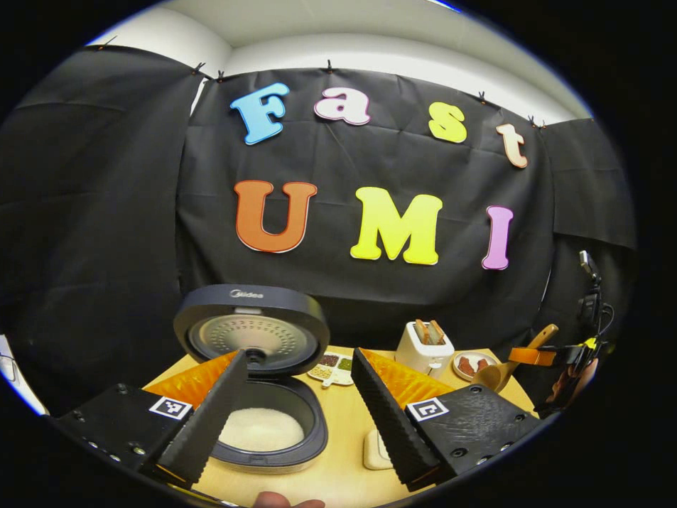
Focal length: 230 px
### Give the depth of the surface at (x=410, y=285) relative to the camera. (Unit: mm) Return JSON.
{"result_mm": 834}

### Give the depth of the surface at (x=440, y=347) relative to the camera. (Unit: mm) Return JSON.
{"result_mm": 514}

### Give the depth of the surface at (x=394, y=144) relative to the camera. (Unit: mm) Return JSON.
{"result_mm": 778}

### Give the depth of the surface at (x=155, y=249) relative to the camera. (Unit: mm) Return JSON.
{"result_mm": 649}

